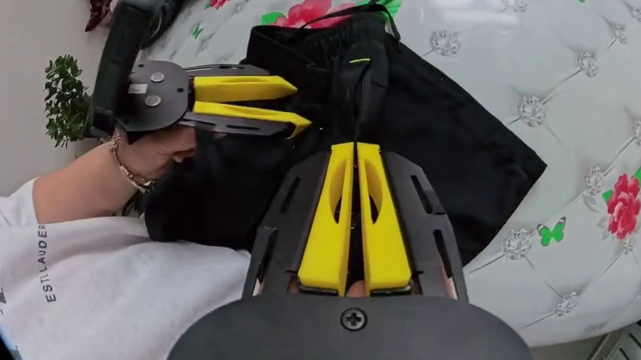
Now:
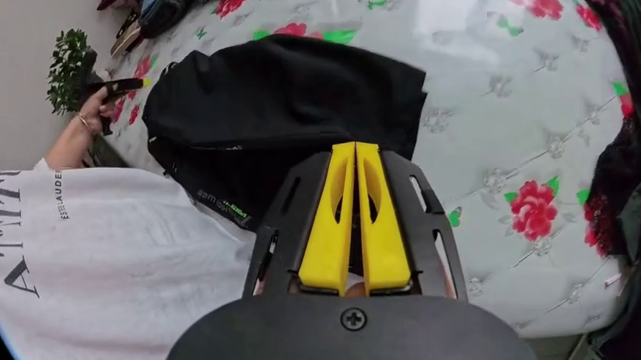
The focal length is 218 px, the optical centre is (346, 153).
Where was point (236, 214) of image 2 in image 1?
hidden
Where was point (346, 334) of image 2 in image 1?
on the gripper
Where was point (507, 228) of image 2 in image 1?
[603, 231]
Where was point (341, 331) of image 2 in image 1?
on the gripper
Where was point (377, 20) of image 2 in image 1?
out of view
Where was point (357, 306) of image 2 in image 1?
on the gripper
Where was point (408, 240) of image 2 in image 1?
on the gripper
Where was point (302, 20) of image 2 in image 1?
out of view
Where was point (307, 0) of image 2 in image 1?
out of view
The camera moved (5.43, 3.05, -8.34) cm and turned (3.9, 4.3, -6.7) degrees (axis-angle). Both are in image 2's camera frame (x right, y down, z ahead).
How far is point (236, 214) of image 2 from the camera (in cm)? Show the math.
In image 1: hidden, so can't triangulate
Depth by eye ~ 30.9 cm
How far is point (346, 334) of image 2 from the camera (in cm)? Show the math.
In image 1: it moves with the camera, so can't triangulate
Depth by eye ~ 4.1 cm
